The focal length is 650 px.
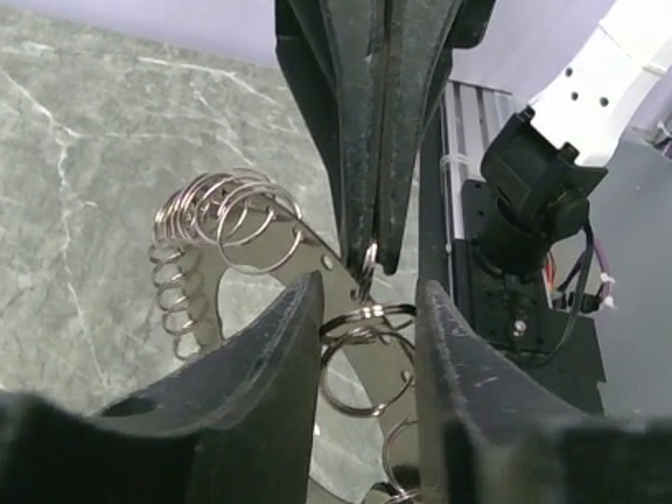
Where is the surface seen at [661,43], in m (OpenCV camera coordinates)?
(0.215, -0.138, 0.400)

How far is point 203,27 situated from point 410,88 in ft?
2.266

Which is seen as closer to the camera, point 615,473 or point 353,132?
point 615,473

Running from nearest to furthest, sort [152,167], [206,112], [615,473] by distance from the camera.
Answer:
[615,473] → [152,167] → [206,112]

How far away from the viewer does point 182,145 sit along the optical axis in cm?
61.5

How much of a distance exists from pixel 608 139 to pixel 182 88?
431mm

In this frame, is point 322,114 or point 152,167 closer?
point 322,114

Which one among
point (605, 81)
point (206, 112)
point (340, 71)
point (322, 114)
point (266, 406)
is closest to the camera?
point (266, 406)

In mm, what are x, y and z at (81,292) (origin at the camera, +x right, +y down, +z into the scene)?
(-184, 29, 488)

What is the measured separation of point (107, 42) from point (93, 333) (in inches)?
14.80

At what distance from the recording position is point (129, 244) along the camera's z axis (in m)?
0.525

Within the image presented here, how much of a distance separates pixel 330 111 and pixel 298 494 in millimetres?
92

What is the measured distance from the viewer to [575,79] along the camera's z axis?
17.52 inches

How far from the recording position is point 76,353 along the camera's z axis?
0.456 m

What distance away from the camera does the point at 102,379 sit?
1.464 ft

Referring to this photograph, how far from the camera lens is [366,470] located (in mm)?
435

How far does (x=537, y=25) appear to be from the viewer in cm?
72.3

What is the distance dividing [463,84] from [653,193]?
261 millimetres

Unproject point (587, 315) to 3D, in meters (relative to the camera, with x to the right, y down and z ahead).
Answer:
(0.223, 0.056, 0.558)

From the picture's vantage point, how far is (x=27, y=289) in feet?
1.580

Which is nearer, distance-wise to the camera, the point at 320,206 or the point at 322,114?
the point at 322,114

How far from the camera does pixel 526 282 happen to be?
557mm

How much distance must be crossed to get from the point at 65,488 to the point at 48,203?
0.540m
